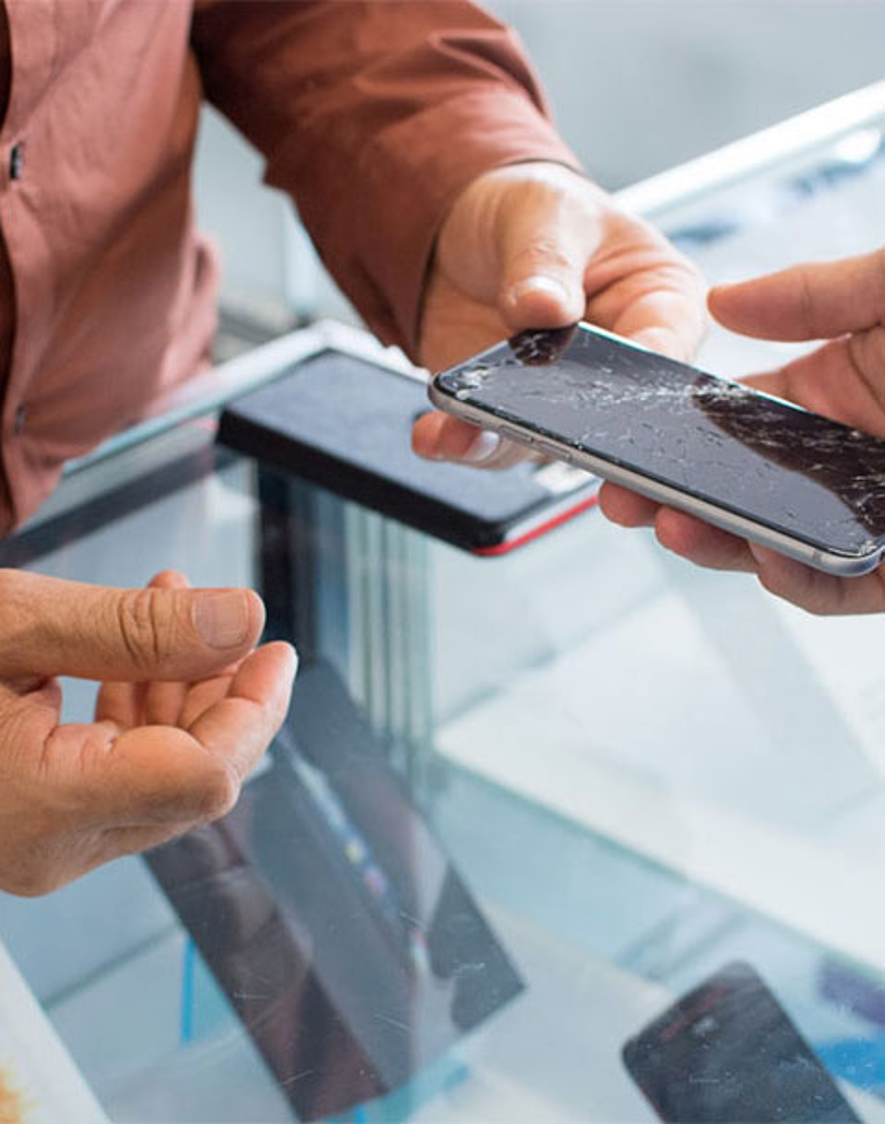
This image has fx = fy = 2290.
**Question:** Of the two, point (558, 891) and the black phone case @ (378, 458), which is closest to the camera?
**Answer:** point (558, 891)

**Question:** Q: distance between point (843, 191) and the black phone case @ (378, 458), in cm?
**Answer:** 32.0 cm

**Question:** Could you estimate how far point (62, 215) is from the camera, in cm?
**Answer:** 78.8 cm

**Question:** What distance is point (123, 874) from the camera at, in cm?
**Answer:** 63.6 cm

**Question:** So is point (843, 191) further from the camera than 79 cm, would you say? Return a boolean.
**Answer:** true

